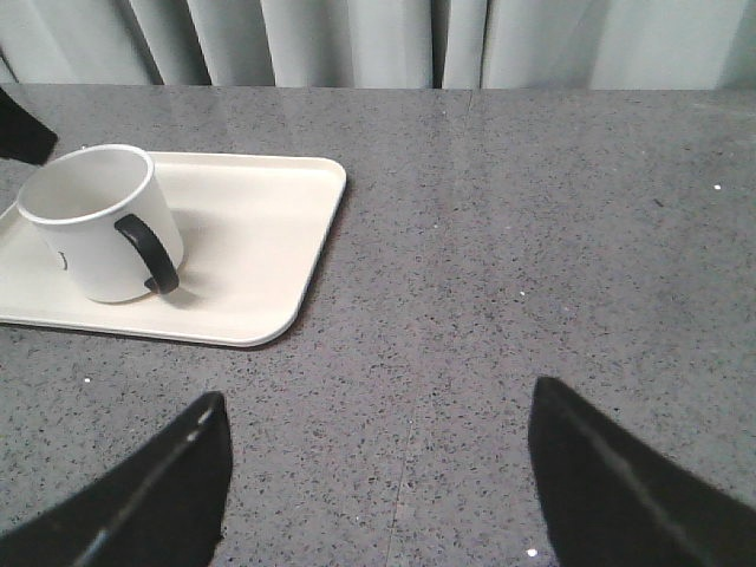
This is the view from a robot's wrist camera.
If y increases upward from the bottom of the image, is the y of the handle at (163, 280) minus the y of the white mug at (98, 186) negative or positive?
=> negative
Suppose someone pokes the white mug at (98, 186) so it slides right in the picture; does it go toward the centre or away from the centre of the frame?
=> toward the centre
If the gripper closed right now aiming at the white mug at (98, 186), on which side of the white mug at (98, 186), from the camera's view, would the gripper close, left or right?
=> right
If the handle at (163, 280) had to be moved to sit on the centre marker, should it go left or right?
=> right
